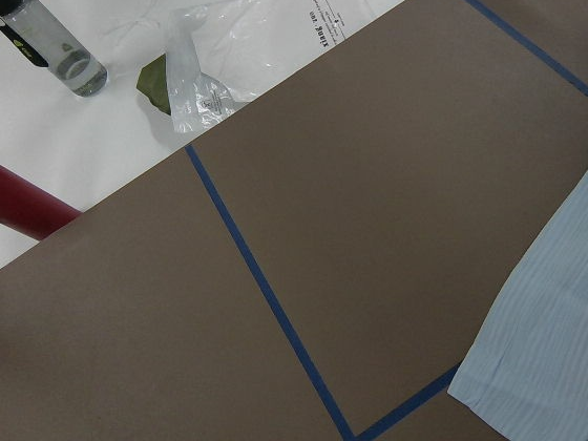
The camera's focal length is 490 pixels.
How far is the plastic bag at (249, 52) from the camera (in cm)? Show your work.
Actual size: about 33.7 cm
Edge pixels: (166, 76), (373, 17)
Apparent size = sqrt((373 - 166)^2 + (76 - 17)^2) = 215 px
Distance = focal length * actual size / apparent size = 490 * 33.7 / 215 = 76.8 cm
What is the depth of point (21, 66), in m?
0.93
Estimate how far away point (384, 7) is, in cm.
78.4
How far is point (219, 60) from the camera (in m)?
0.77
